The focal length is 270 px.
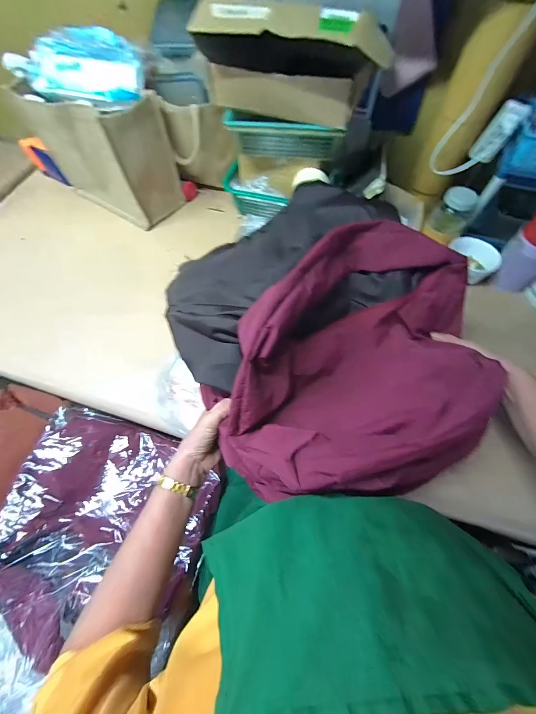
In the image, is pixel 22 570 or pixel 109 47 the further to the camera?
pixel 109 47

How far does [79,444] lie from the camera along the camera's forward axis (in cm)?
55.3

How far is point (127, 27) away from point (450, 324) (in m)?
1.013

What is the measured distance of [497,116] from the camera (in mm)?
526

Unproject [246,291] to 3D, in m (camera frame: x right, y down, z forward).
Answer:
(-0.028, -0.086, 0.356)

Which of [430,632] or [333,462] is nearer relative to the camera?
[430,632]

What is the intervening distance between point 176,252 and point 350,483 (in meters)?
0.672

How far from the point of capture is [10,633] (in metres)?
0.427

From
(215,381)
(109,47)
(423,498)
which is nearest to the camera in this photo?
(215,381)

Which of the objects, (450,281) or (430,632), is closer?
(430,632)

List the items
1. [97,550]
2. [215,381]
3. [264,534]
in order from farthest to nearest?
1. [97,550]
2. [215,381]
3. [264,534]

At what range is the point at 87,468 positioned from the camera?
0.543 meters

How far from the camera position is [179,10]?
561 millimetres

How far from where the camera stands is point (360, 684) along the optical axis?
0.490 ft

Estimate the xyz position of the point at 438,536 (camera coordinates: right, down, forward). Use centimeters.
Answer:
(14.9, 15.7, 23.6)

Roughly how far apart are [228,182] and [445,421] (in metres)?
0.729

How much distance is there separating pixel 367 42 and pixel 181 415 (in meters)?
0.639

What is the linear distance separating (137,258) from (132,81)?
351mm

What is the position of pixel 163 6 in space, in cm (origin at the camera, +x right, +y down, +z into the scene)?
(-21.5, -72.3, 55.8)

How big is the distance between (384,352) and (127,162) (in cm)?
67.1

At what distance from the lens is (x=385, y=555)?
21.5 centimetres

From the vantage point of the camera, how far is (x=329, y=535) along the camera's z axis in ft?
0.788

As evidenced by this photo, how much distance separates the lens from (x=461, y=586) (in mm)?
192
